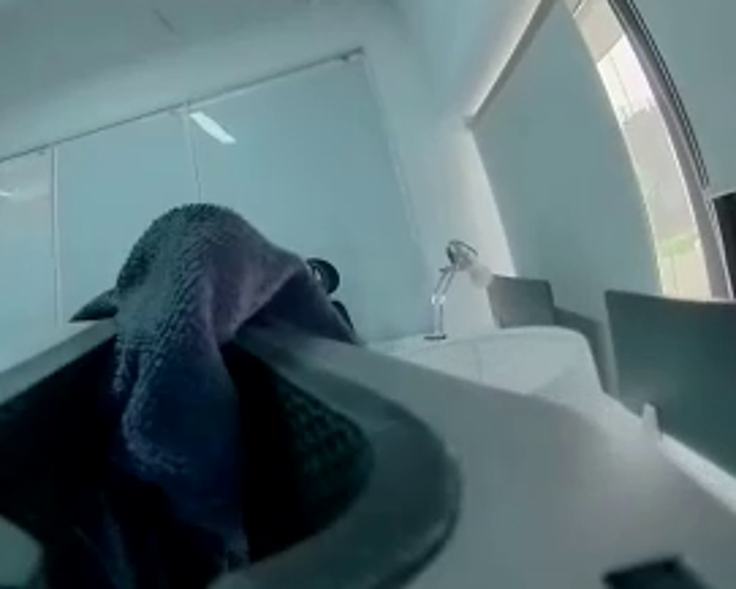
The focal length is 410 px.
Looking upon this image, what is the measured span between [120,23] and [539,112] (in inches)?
109.53

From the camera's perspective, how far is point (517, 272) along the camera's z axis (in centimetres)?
215.1

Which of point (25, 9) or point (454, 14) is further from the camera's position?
point (25, 9)

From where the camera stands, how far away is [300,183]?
7.643 ft

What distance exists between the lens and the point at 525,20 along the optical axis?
3.839 feet

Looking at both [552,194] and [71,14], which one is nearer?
[552,194]

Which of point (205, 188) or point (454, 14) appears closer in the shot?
point (454, 14)

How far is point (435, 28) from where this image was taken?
5.284ft

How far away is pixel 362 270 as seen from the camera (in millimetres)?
2381

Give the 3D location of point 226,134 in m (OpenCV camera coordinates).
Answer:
(-0.819, -0.952, 2.287)

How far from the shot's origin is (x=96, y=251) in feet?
7.692

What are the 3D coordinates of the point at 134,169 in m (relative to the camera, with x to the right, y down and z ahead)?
(-1.481, -0.748, 2.294)

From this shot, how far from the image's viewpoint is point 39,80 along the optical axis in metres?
2.164

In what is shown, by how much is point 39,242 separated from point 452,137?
2852mm

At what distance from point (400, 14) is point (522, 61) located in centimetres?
121.3

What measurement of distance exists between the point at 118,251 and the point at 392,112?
1.935m

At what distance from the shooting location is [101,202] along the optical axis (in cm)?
231.1
